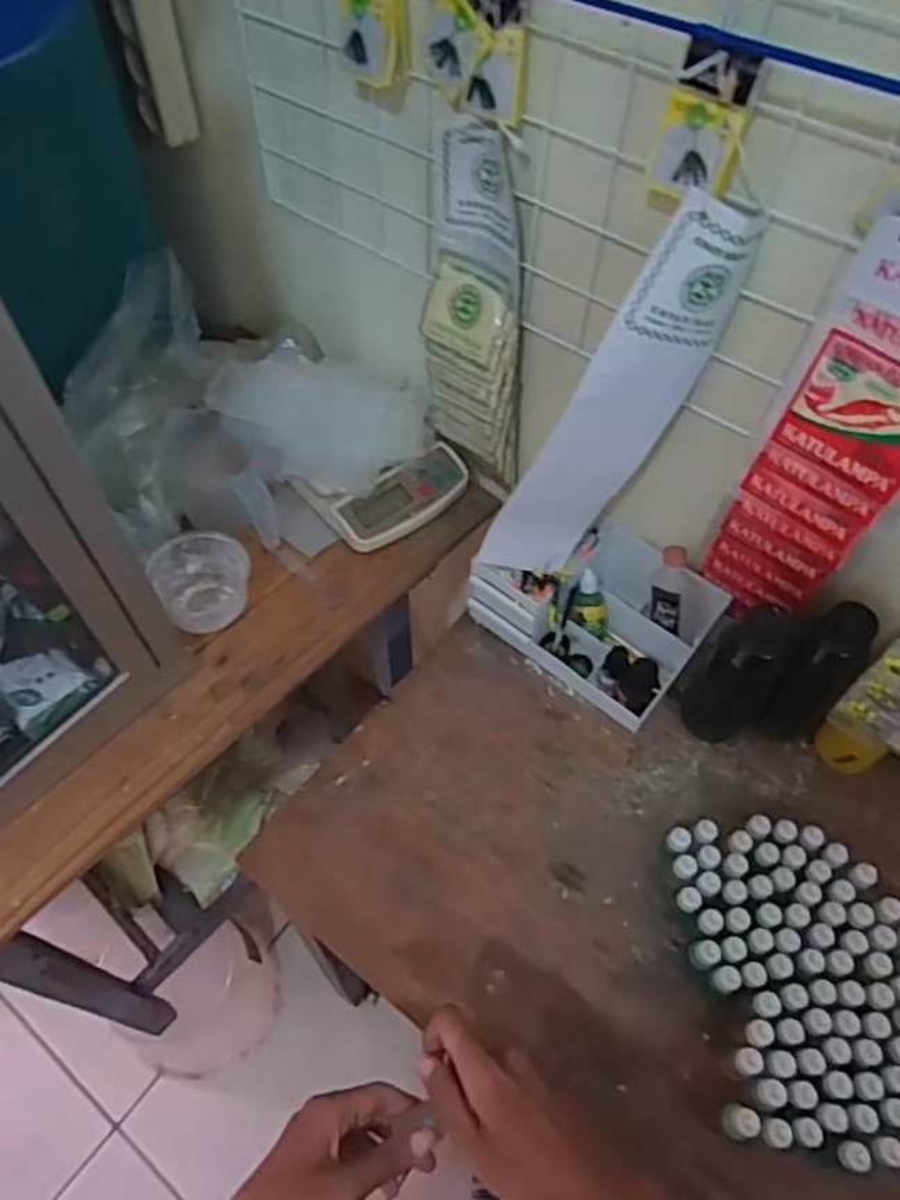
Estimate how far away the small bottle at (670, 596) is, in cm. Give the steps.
Edge pixels: (676, 545), (663, 630)
Real size ~ 8.9 cm
Size in the image = sqrt((676 - 663)**2 + (630 - 545)**2) = 86 px
Focal length ~ 790 px
Distance from the camera = focal length * real size / size in the image = 790 * 8.9 / 86 = 81.8 cm
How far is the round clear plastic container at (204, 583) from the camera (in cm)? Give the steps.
Edge pixels: (145, 570), (251, 570)
Real size ~ 10.5 cm
Size in the image = 251 - 145 = 106 px
Distance from the camera = focal length * real size / size in the image = 790 * 10.5 / 106 = 78.3 cm
